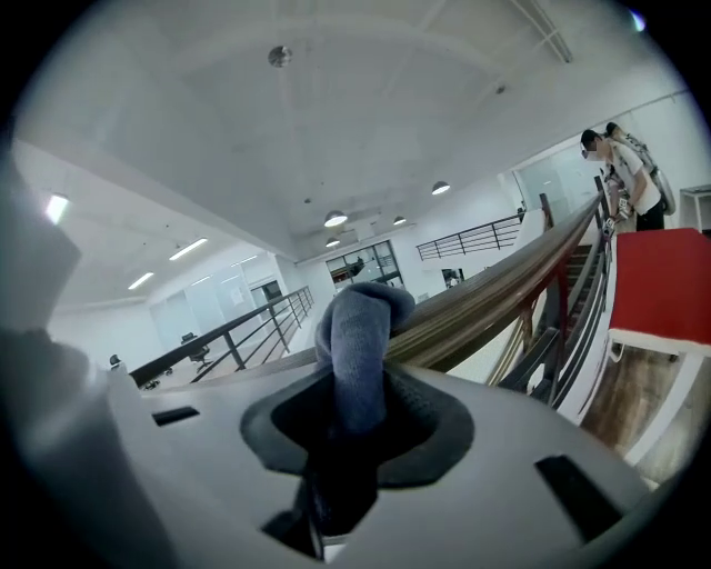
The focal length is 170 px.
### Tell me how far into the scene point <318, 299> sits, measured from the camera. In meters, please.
8.01m

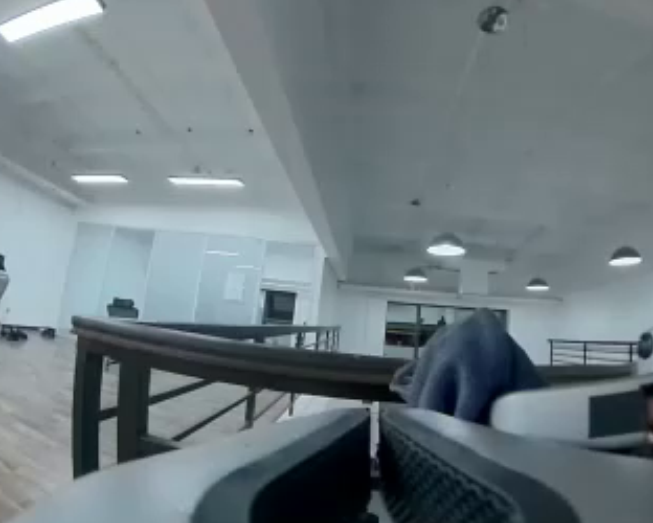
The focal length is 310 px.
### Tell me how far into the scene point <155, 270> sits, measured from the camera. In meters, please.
5.84m

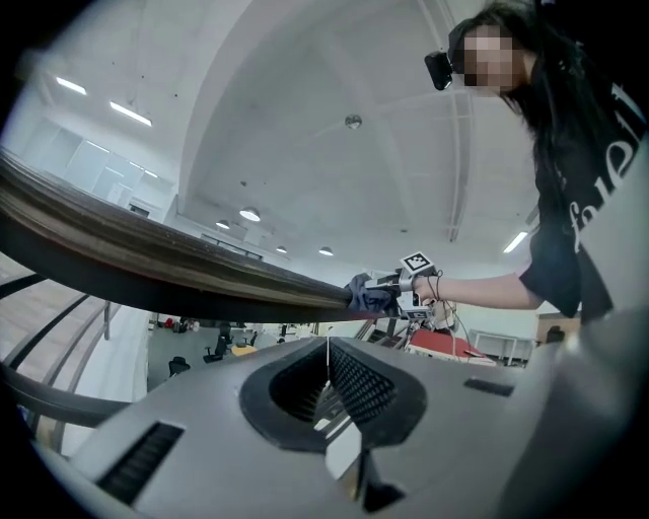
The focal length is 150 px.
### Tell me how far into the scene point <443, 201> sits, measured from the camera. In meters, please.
3.03m

